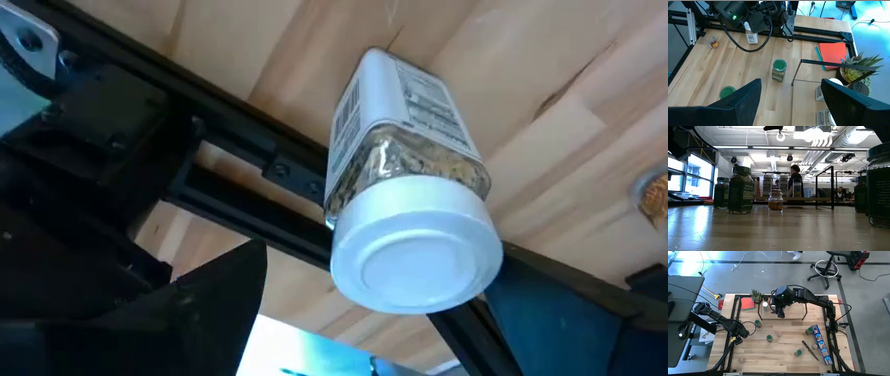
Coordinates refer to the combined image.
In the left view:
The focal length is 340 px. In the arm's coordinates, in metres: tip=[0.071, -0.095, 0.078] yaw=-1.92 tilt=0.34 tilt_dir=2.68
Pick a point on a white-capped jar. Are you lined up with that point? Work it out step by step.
White-capped jar: pixel (402, 199)
Spot straight below the gripper: (367, 249)
Error right in the picture ≈ 0.006 m
Error up in the picture ≈ 0.031 m
Picture right, in the arm's axes = (cos(yaw), sin(yaw)) = (cos(-1.92), sin(-1.92)) = (-0.342, -0.940)
Picture up, in the arm's axes = (-sin(yaw), cos(yaw)) = (0.940, -0.342)
Move = error right * picture right + error up * picture up = 0.006 * (-0.342, -0.940) + 0.031 * (0.940, -0.342) = (0.027, -0.016) m
Target = tip + move = (0.071, -0.095) + (0.027, -0.016) = (0.098, -0.111) m
Length of the move = sqrt(0.027^2 + (-0.016)^2) = 0.031 m
Lined up (within 0.02 m)? 0.031 >= 0.02, so no
